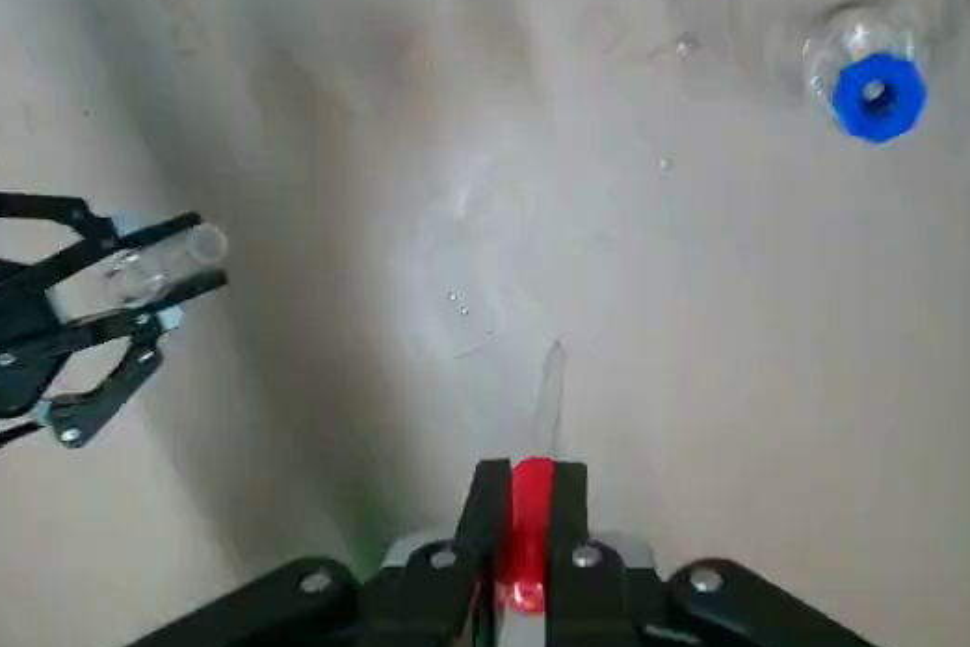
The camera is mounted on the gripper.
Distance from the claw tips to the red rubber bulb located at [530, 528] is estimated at 17 millimeters.
